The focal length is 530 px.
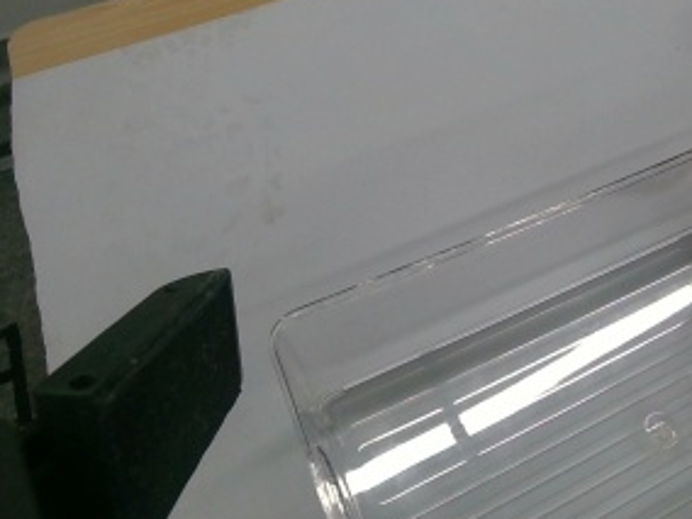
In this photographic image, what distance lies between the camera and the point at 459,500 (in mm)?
204

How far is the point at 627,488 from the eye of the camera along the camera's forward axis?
0.645 feet

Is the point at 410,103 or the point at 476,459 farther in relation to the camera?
the point at 410,103

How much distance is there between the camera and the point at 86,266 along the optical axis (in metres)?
0.289

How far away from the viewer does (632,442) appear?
205mm

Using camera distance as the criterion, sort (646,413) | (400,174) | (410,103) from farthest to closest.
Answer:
(410,103) > (400,174) > (646,413)

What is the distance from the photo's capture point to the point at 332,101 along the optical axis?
1.093 feet

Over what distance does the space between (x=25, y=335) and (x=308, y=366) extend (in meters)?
0.925

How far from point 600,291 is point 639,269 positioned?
0.025 metres

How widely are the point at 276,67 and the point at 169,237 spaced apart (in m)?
0.139

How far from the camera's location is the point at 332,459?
221mm

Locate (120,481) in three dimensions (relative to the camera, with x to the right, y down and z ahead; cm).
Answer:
(-2.7, 2.7, 6.8)

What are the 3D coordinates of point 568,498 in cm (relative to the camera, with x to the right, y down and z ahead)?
(8.8, 9.5, 19.9)

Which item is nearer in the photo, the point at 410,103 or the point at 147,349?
the point at 147,349

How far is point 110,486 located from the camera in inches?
2.64

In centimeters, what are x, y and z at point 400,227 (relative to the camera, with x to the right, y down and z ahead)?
(2.9, -1.7, 27.7)

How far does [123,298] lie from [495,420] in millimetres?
188

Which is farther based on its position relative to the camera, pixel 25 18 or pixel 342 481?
pixel 25 18

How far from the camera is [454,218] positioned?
0.276 m

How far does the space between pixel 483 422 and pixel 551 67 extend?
0.771ft

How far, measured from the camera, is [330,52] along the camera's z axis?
1.173 ft

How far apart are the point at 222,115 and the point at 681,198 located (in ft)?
0.887

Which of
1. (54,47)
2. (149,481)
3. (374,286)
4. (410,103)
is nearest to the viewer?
(149,481)
